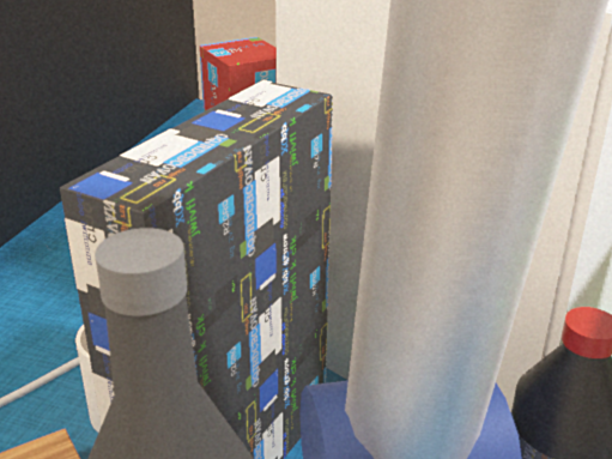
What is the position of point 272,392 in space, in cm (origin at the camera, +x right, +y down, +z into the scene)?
(-2.3, 11.3, 53.5)

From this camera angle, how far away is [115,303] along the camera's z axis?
10.31 inches

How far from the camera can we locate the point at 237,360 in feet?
1.57

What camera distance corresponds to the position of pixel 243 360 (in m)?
0.48

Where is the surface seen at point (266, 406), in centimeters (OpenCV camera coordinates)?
(-2.7, 12.2, 53.2)

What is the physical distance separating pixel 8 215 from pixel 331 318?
0.42m

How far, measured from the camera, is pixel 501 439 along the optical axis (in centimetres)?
41.0

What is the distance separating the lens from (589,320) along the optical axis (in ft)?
1.41

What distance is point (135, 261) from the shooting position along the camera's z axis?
0.26m

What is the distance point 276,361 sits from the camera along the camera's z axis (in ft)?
1.73

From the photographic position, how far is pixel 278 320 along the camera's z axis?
0.51 m

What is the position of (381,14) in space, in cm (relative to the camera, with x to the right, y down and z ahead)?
(4.8, -13.7, 50.1)

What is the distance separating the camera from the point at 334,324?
2.119ft
